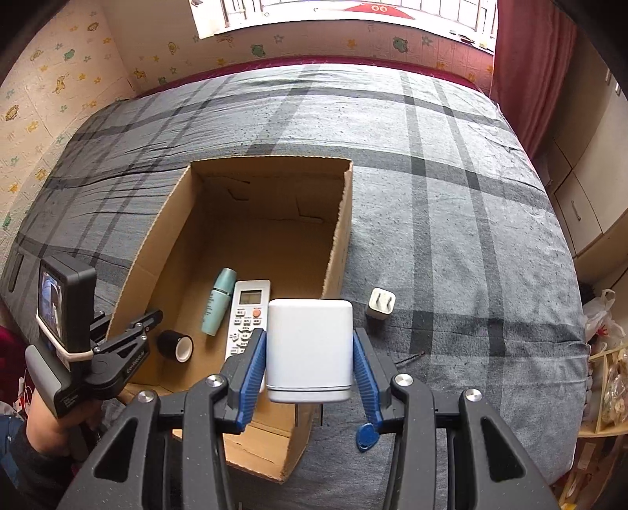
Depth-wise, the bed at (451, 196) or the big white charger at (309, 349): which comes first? big white charger
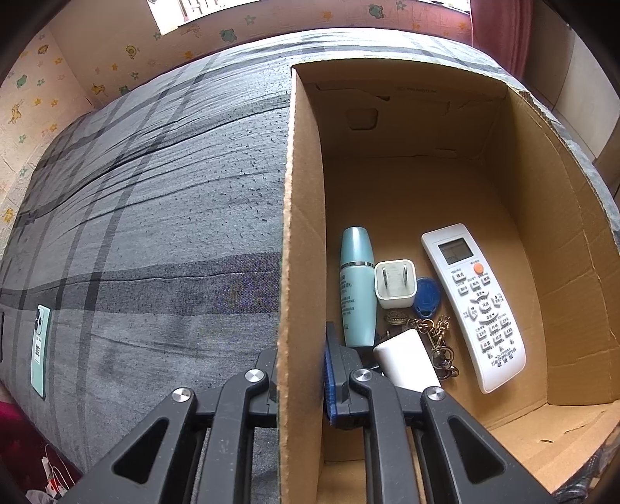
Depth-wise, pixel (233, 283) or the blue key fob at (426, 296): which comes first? blue key fob at (426, 296)
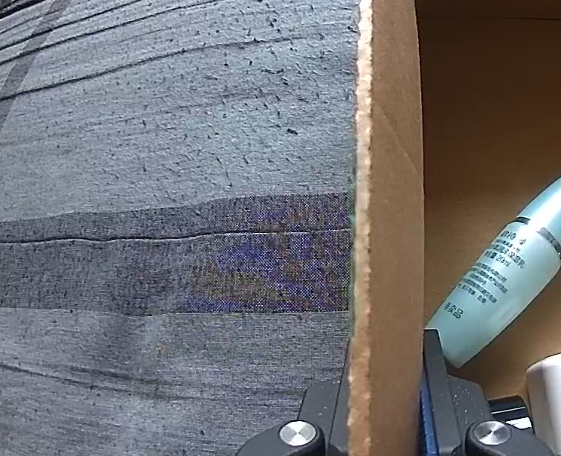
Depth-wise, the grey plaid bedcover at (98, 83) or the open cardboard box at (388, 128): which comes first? open cardboard box
